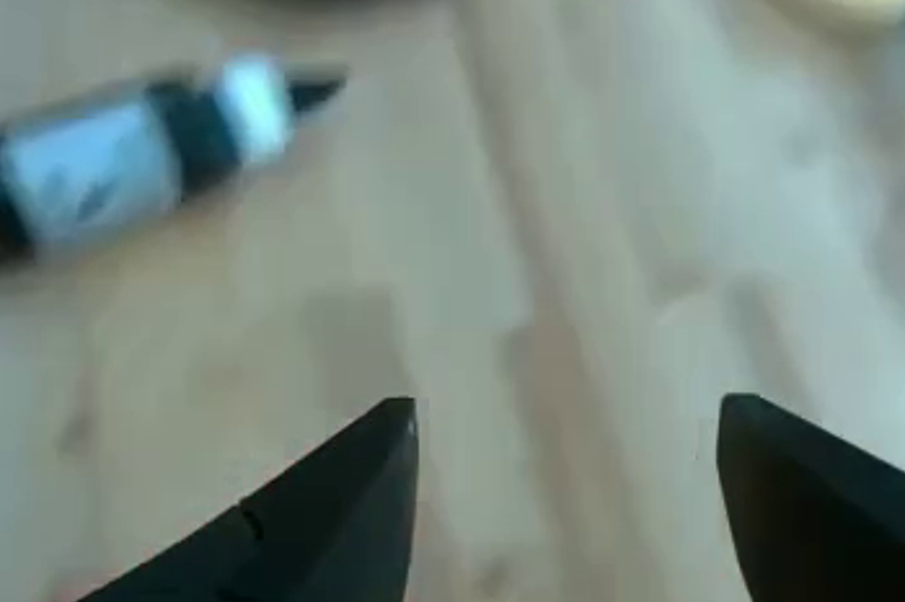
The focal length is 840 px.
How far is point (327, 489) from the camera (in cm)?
7.8
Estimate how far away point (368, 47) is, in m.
0.295
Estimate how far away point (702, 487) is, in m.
0.264
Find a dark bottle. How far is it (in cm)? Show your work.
Position in the image: (37, 187)
Edges: (115, 95), (154, 218)
Apparent size = sqrt((154 - 115)^2 + (218 - 95)^2) = 129 px
True size: about 3.5 cm
Depth = focal length * true size / apparent size = 840 * 3.5 / 129 = 22.8 cm
